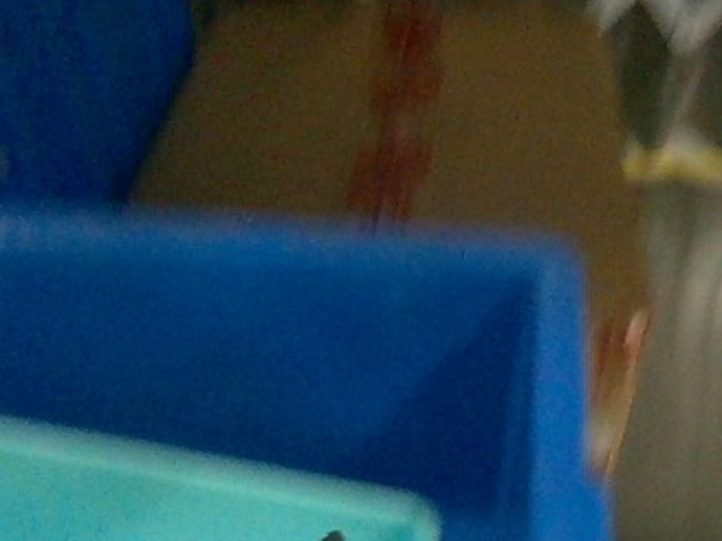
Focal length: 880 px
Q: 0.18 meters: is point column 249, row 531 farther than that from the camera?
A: Yes.
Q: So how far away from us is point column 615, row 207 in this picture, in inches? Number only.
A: 25.7
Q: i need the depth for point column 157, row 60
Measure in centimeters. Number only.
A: 78.9
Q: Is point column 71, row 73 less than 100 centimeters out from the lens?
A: Yes.
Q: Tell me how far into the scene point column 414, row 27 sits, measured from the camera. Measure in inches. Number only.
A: 34.2
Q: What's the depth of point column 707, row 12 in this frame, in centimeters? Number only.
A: 89.9
